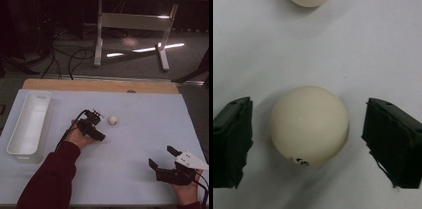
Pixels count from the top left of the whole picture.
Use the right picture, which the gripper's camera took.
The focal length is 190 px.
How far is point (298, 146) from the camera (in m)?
0.083
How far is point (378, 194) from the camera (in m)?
0.114
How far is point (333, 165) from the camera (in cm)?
11.5
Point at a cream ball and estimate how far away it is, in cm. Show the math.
Position in the image: (309, 125)
Edge pixels: (309, 86), (309, 165)
Apparent size = 165 − 86 = 79 px
True size ≈ 3.6 cm
Distance from the camera = focal length × true size / apparent size = 190 × 3.6 / 79 = 8.7 cm
